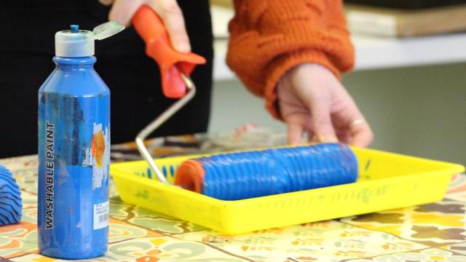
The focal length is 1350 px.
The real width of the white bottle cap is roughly 0.03 m.
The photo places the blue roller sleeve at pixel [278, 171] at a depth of 1.43 m.
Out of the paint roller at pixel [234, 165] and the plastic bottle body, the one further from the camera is the paint roller.
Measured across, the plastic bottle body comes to 0.06 m.
